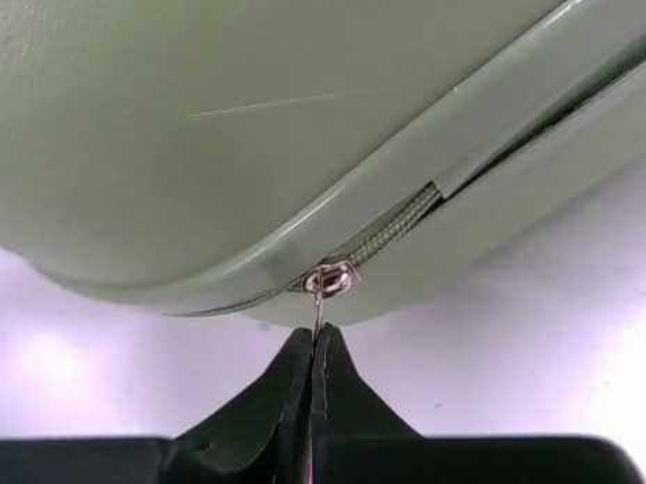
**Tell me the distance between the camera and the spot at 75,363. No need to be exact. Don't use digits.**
thirty-three centimetres

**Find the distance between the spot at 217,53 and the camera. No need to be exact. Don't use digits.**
ten centimetres

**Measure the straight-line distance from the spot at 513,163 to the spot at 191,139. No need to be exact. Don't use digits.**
seven centimetres

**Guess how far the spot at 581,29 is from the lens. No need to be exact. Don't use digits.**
ten centimetres

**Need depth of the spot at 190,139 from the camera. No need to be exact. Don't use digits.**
eleven centimetres

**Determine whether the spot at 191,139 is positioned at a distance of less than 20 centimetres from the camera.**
yes

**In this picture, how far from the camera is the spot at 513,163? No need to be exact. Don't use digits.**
thirteen centimetres

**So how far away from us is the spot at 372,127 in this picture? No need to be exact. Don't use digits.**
eleven centimetres

